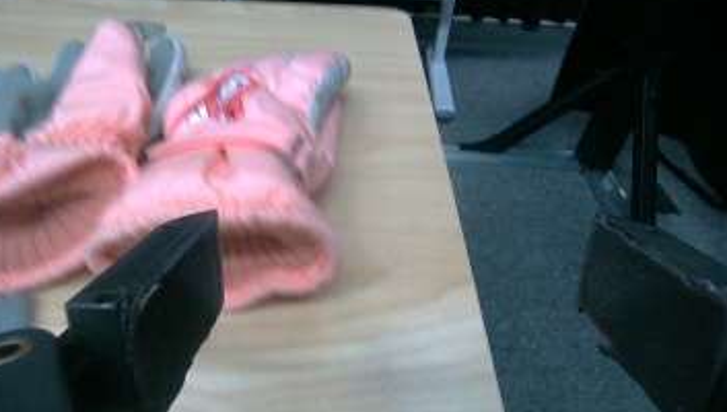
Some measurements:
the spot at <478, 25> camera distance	206 centimetres
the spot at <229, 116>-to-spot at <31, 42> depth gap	15 centimetres
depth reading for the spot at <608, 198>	119 centimetres
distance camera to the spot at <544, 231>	112 centimetres
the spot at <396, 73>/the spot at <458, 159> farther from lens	The spot at <458, 159>
